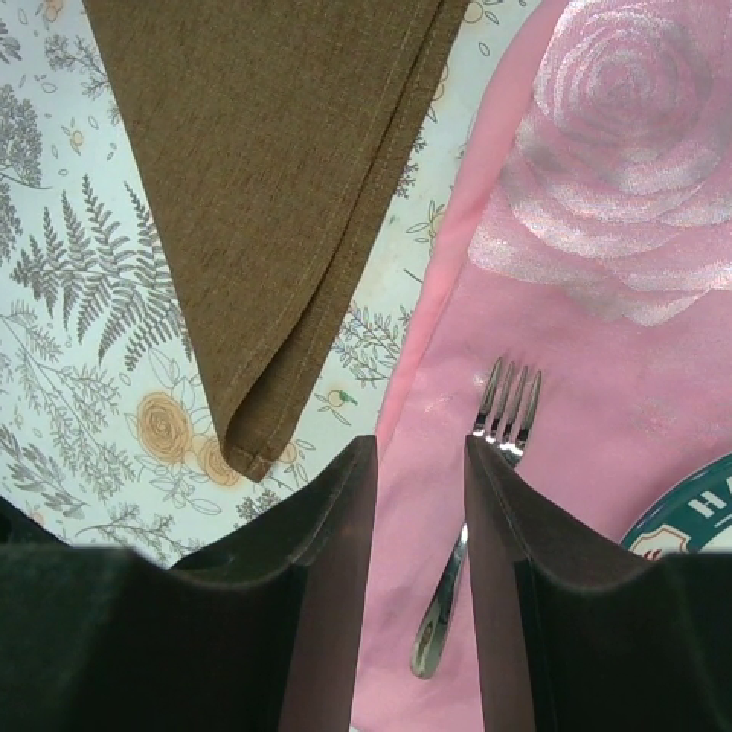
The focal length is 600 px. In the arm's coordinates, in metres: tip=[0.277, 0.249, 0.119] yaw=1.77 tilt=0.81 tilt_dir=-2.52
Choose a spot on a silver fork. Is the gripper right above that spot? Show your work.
Silver fork: pixel (507, 438)
Going straight down, the gripper lands at: (517, 387)
Offset right in the image ≈ -0.006 m
Offset up in the image ≈ -0.022 m
Image right, in the arm's axes = (cos(yaw), sin(yaw)) = (cos(1.77), sin(1.77)) = (-0.198, 0.980)
Image up, in the arm's axes = (-sin(yaw), cos(yaw)) = (-0.980, -0.198)
Move = offset right × image right + offset up × image up = -0.006 × (-0.198, 0.980) + (-0.022) × (-0.980, -0.198) = (0.023, -0.002) m
New position = tip + move = (0.277, 0.249) + (0.023, -0.002) = (0.300, 0.247) m
Distance to move = √(0.023² + (-0.002)²) = 0.023 m
Lined up (within 0.02 m)? 0.023 ≥ 0.02, so no
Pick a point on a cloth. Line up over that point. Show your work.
Cloth: pixel (273, 113)
Going straight down, the gripper lands at: (517, 387)
Offset right in the image ≈ -0.114 m
Offset up in the image ≈ 0.116 m
Image right, in the arm's axes = (cos(yaw), sin(yaw)) = (cos(1.77), sin(1.77)) = (-0.198, 0.980)
Image up, in the arm's axes = (-sin(yaw), cos(yaw)) = (-0.980, -0.198)
Move = offset right × image right + offset up × image up = -0.114 × (-0.198, 0.980) + 0.116 × (-0.980, -0.198) = (-0.091, -0.135) m
New position = tip + move = (0.277, 0.249) + (-0.091, -0.135) = (0.186, 0.114) m
Distance to move = √((-0.091)² + (-0.135)²) = 0.163 m
Lined up before the move (within 0.02 m)? 0.163 ≥ 0.02, so no
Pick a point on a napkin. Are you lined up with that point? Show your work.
Napkin: pixel (673, 235)
Going straight down, the gripper lands at: (517, 387)
Offset right in the image ≈ 0.053 m
Offset up in the image ≈ 0.057 m
Image right, in the arm's axes = (cos(yaw), sin(yaw)) = (cos(1.77), sin(1.77)) = (-0.198, 0.980)
Image up, in the arm's axes = (-sin(yaw), cos(yaw)) = (-0.980, -0.198)
Move = offset right × image right + offset up × image up = 0.053 × (-0.198, 0.980) + 0.057 × (-0.980, -0.198) = (-0.066, 0.041) m
New position = tip + move = (0.277, 0.249) + (-0.066, 0.041) = (0.211, 0.290) m
Distance to move = √((-0.066)² + 0.041²) = 0.078 m
Lined up (within 0.02 m)? 0.078 ≥ 0.02, so no
